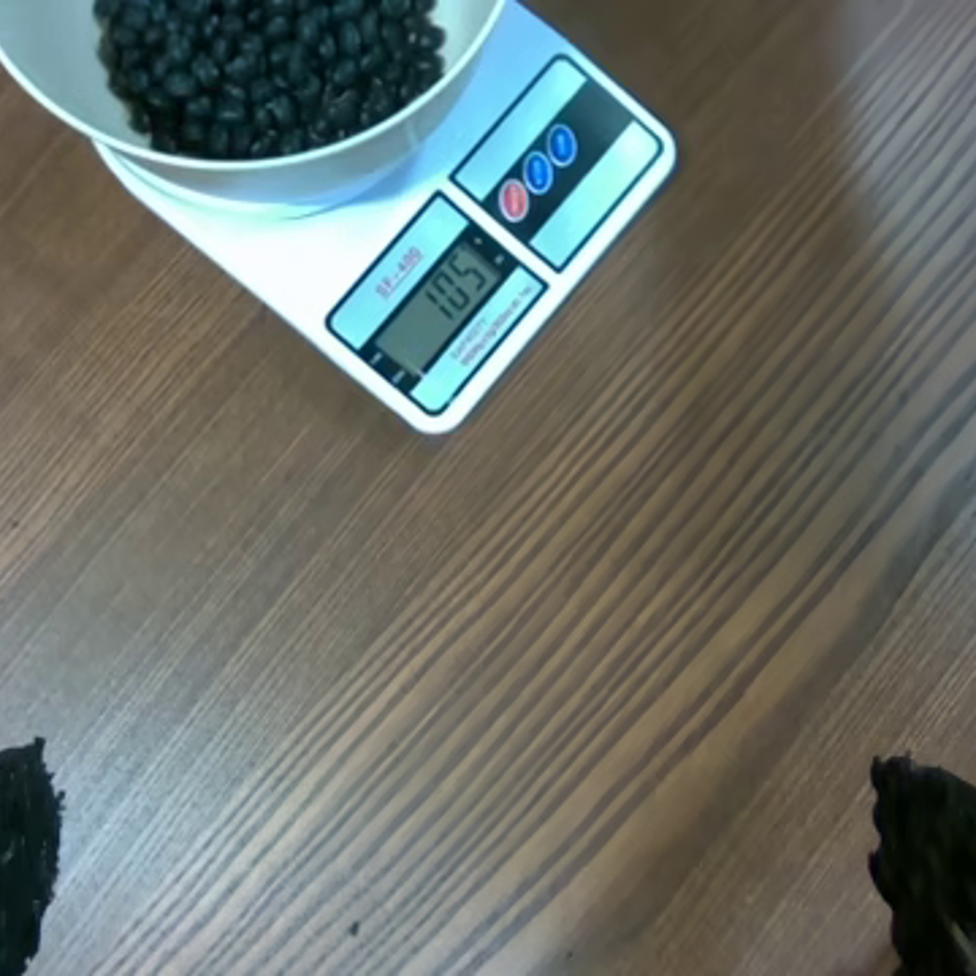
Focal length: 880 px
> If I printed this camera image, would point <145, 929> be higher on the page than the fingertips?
No.
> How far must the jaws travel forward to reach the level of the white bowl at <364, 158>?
The remaining forward travel before the fingers are even with the white bowl at <364, 158> is 0.217 m.
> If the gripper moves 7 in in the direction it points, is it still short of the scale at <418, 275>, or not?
Yes.
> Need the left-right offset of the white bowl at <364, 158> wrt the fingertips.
The side offset from the fingertips to the white bowl at <364, 158> works out to 0.038 m to the left.
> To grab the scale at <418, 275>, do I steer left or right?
To bring the tool in line with the scale at <418, 275>, nudge it left.
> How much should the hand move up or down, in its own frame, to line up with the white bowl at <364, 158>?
In the gripper's frame, the vertical correction needed to align with the white bowl at <364, 158> is 0.045 m up.
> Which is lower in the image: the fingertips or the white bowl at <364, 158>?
In the image, the fingertips appear lower than the white bowl at <364, 158>.
